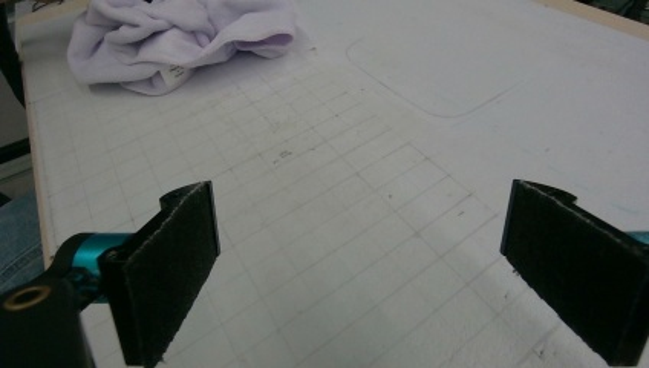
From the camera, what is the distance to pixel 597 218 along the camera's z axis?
0.240 feet

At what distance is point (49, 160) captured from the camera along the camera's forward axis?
262 mm

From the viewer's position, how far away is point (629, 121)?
243 millimetres

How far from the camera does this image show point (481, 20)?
0.35m

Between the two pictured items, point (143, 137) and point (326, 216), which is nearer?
point (326, 216)

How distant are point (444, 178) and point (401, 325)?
102 mm

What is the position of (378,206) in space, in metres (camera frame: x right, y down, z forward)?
(0.035, 0.014, 0.211)

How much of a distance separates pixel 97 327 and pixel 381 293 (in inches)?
6.03

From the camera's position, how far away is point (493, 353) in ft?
0.51

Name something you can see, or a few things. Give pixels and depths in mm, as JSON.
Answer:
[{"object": "small white label", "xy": [170, 72], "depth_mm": 312}]

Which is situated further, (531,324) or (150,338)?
(531,324)

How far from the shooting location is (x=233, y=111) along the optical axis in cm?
28.3

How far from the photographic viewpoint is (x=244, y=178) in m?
0.23

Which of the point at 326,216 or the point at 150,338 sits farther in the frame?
the point at 326,216

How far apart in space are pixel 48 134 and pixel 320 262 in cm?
26.7

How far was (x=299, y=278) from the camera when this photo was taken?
0.607ft

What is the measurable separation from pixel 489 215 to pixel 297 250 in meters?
0.12

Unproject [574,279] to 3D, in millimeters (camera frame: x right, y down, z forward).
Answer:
(57, 22, 74)
